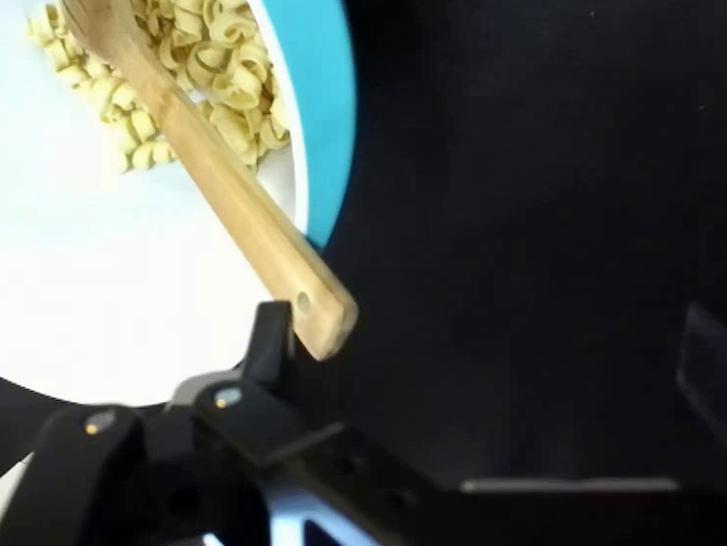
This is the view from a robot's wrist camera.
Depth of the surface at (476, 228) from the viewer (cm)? around 41.9 cm
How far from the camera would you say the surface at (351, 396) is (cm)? around 52.9 cm
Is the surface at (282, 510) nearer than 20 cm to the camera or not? yes
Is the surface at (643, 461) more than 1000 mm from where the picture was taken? no
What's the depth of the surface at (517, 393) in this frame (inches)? around 18.6 in
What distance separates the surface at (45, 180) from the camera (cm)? around 43.8 cm
